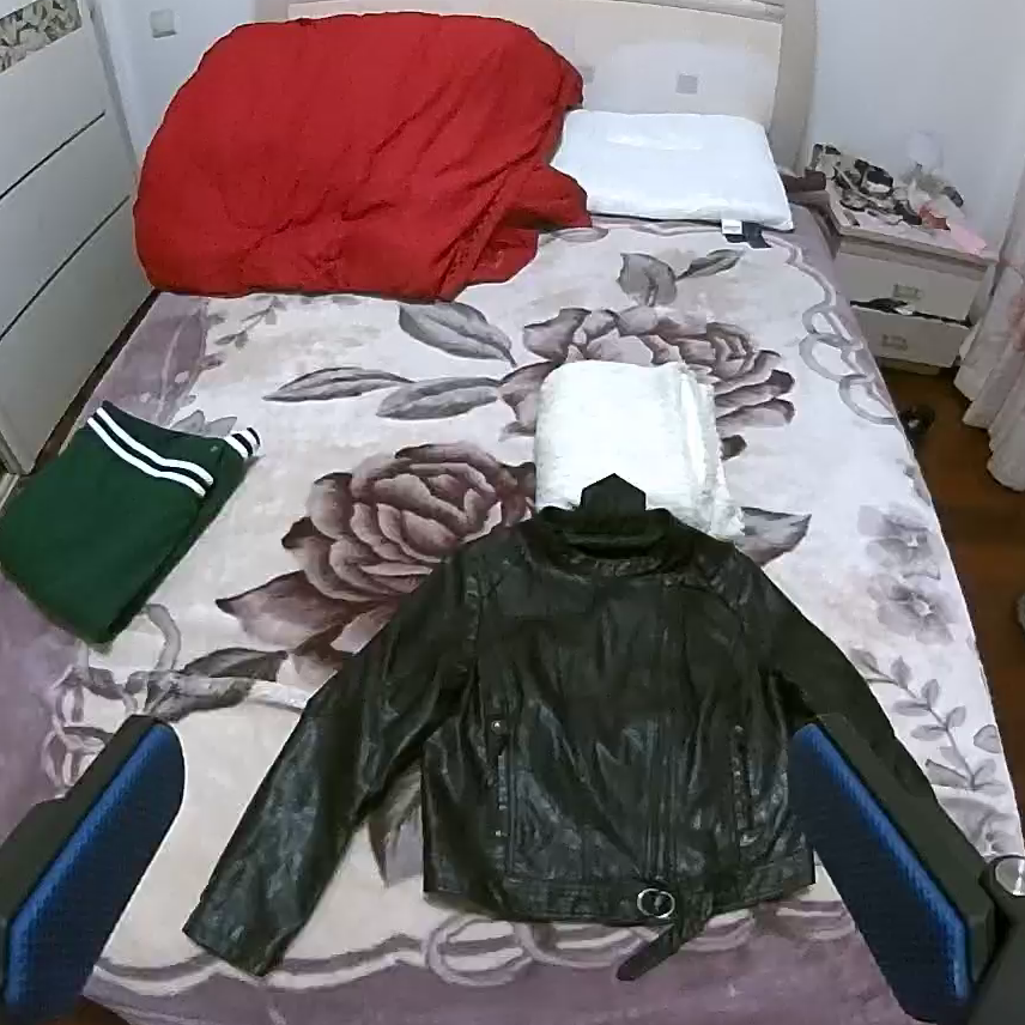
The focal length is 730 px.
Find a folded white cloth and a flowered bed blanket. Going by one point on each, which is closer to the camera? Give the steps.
Folded white cloth: pixel (631, 436), depth ~ 92.8 cm
Flowered bed blanket: pixel (356, 362), depth ~ 117.6 cm
Depths: 92.8 < 117.6
Closer to the camera: folded white cloth
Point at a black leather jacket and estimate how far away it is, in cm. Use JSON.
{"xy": [583, 734], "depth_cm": 73.3}
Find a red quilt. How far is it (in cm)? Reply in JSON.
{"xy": [346, 147], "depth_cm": 127.1}
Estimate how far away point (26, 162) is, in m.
1.451
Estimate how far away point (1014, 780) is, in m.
1.056
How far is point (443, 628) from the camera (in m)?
0.820
